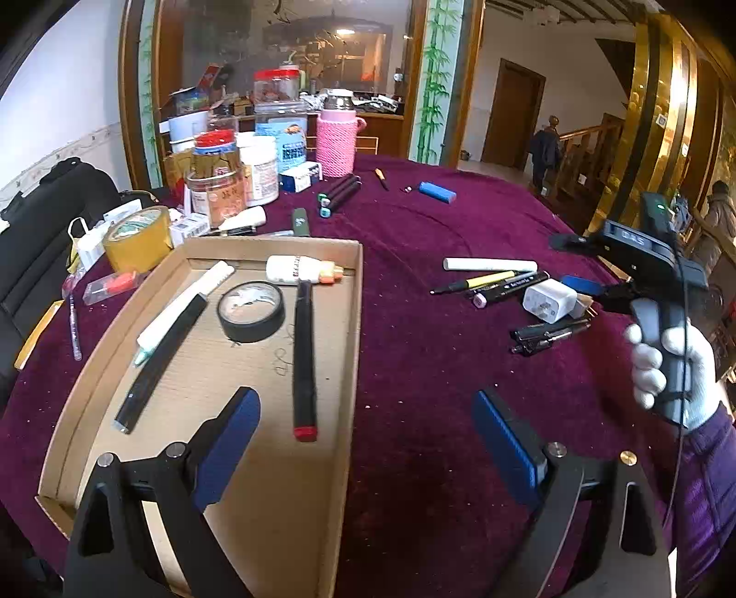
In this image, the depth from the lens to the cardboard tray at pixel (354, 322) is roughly 19.4 cm.
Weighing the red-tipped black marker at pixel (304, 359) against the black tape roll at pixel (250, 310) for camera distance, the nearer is the red-tipped black marker.
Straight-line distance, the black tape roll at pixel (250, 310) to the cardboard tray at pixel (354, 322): 10.5 cm.
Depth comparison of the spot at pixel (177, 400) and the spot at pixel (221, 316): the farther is the spot at pixel (221, 316).
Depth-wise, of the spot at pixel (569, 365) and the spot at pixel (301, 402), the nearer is the spot at pixel (301, 402).
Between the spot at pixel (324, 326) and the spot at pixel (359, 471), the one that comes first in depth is the spot at pixel (359, 471).
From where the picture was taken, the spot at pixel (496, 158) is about 403.0 cm away.
